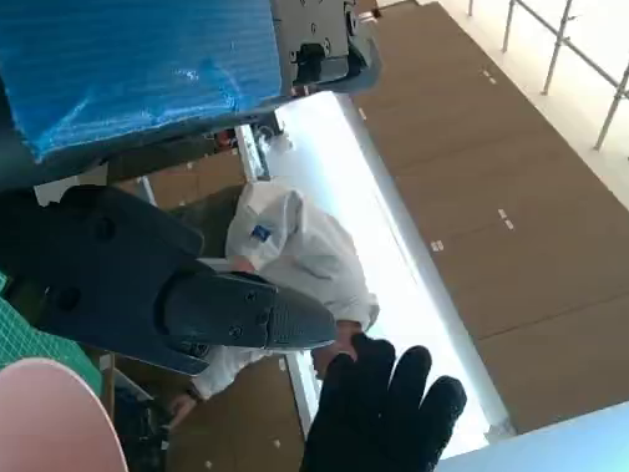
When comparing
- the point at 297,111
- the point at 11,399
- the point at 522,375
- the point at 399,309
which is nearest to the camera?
the point at 11,399

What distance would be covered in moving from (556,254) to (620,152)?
1.087 metres

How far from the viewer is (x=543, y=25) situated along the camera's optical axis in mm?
3127

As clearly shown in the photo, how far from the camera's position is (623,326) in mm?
1826

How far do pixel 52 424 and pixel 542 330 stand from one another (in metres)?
1.891

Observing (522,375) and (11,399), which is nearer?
(11,399)

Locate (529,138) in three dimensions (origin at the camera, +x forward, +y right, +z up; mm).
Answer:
(2463, 1080, 490)

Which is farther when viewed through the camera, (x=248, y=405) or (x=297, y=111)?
(x=297, y=111)

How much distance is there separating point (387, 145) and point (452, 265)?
2.710ft

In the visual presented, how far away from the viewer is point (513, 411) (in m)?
1.726

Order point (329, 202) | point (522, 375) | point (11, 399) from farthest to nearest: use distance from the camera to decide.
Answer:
1. point (329, 202)
2. point (522, 375)
3. point (11, 399)

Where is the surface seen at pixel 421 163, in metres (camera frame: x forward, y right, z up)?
(2.502, 0.544, 0.370)

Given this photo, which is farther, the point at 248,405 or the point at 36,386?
the point at 248,405

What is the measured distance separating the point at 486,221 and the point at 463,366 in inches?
25.76

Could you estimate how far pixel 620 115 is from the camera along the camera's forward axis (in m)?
2.766

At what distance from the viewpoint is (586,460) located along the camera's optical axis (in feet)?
3.065

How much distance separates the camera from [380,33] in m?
3.301

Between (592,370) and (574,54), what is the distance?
210.8 cm

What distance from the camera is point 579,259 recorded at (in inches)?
79.52

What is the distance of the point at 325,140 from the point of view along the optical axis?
320.6 centimetres

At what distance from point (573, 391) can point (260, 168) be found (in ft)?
6.545

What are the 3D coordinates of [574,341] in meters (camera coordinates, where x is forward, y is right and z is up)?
(1.826, 0.953, -0.387)

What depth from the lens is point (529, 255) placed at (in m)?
2.070
